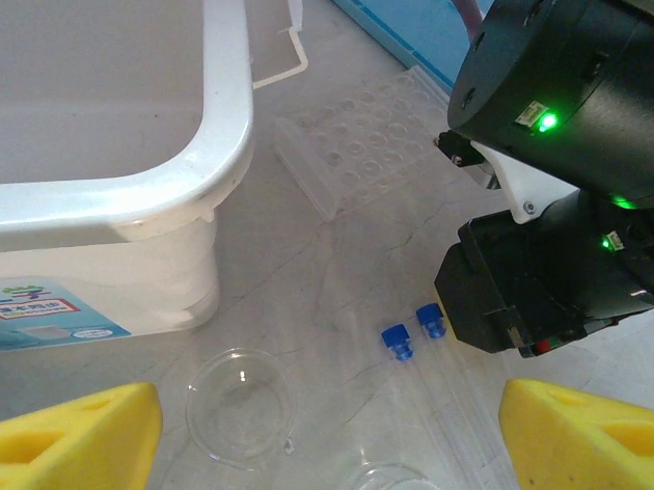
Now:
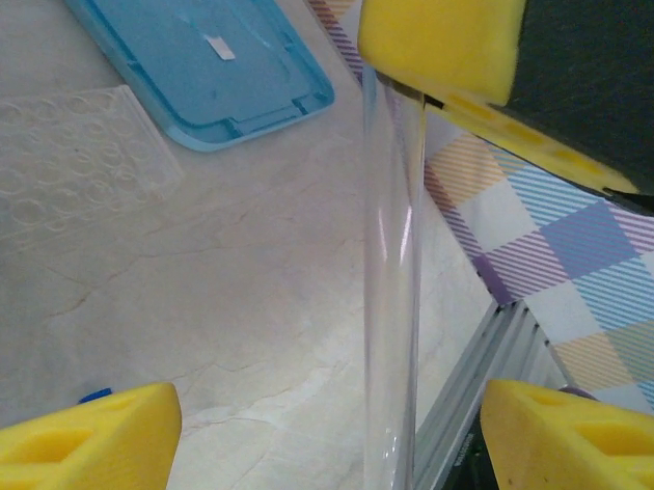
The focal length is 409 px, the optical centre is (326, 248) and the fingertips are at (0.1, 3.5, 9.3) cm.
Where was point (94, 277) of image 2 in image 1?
[415, 220]
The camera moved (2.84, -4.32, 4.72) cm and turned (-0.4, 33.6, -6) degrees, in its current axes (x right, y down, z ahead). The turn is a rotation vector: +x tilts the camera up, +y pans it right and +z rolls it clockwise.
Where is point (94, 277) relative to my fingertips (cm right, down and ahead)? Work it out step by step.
In image 1: (415, 220)
Lens distortion: small
Without the rotation = (415, 220) rotated by (0.4, -33.6, 6) degrees = (170, 212)
Parallax in x = 170 - 94 = 76 px
Pixels from centre = 170 - 326 = -156 px
Depth = (focal length · move right - pixels from centre · move ahead) / parallax = (409 · 2.84 - (-156) · 4.72) / 76 = (1161.56 - (-736.32)) / 76 = 1897.88 / 76 = 25.0 cm
Right of the camera = (x - centre x) · depth / focal length = (94 - 326) · 25.0 / 409 = -14.2 cm
Down from the camera = (y - centre y) · depth / focal length = (277 - 248) · 25.0 / 409 = 1.8 cm
From the fingertips = (right, down, depth) - fingertips = (-14.2, 1.8, 25.0) - (0.1, 3.5, 9.3) = (-14.3, -1.7, 15.7) cm
Between the fingers? no
